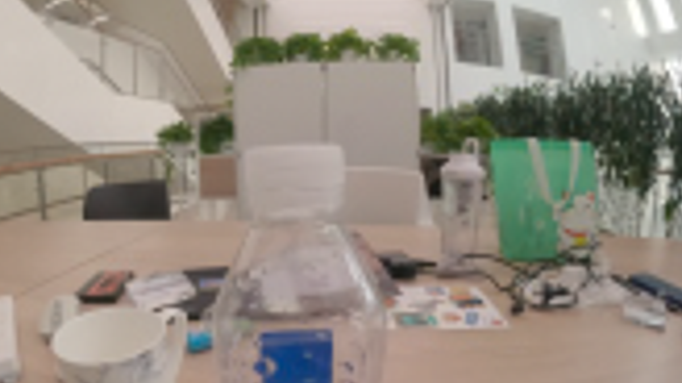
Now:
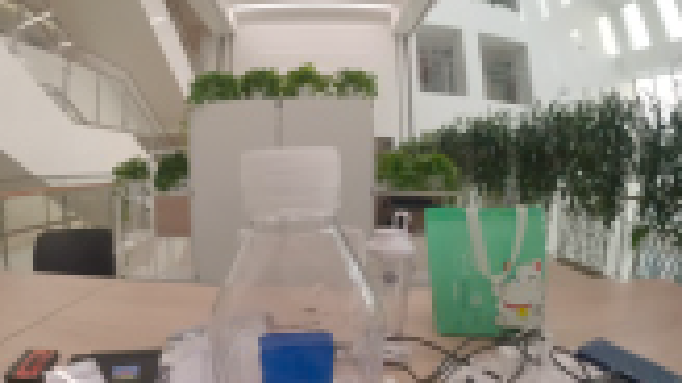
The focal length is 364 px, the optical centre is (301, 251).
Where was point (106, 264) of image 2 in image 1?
[162, 210]
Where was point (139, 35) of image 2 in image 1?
[174, 7]
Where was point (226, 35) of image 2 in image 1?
[260, 6]
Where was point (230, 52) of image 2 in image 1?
[265, 23]
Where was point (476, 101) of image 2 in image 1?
[512, 73]
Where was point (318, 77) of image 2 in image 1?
[360, 41]
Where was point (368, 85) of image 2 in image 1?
[409, 51]
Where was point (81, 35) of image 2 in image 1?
[116, 8]
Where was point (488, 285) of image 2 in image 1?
[550, 210]
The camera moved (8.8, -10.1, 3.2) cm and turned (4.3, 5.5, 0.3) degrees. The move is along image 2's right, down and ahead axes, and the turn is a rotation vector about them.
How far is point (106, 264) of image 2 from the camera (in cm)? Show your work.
Same point in image 1: (162, 210)
Lens distortion: too large to triangulate
Estimated depth ≈ 145.3 cm
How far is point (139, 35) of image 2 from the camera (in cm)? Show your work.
Same point in image 1: (174, 7)
Lens distortion: too large to triangulate
Estimated depth ≈ 463.2 cm
